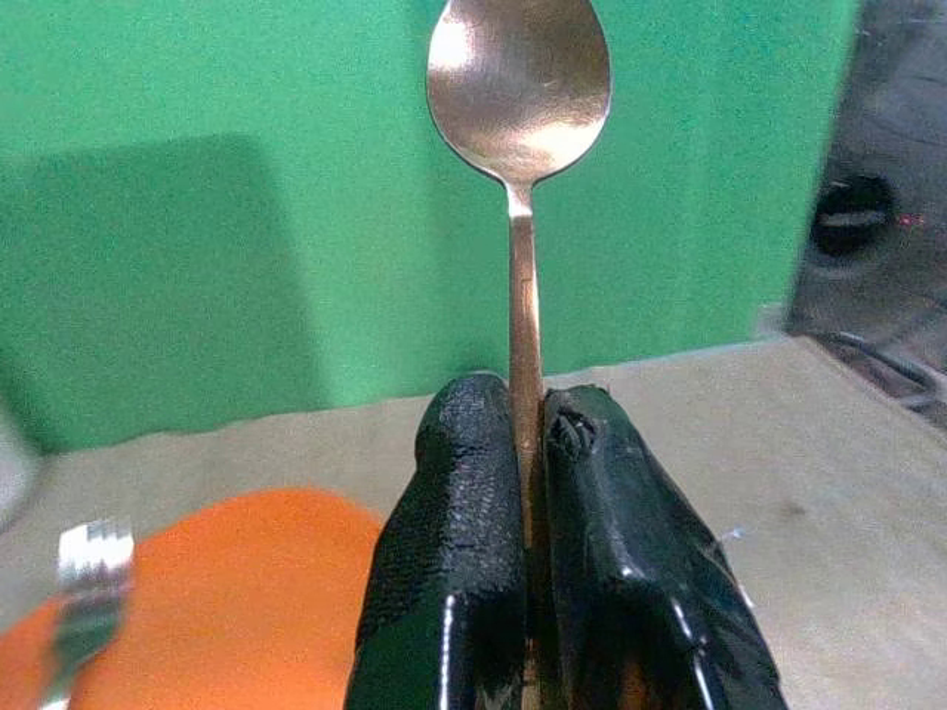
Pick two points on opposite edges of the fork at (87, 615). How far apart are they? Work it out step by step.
Actual size: about 3.0 cm
Opposite edges: (58, 612), (122, 620)
Apparent size = sqrt((122 - 58)^2 + (620 - 612)^2) = 64 px
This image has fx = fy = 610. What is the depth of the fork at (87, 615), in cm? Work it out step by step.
Distance from the camera = focal length * actual size / apparent size = 610 * 3.0 / 64 = 28.6 cm
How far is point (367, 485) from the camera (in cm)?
34.7
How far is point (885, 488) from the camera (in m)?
0.32
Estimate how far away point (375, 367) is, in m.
0.40
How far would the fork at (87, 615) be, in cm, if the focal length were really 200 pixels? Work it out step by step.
Distance from the camera = focal length * actual size / apparent size = 200 * 3.0 / 64 = 9.4 cm
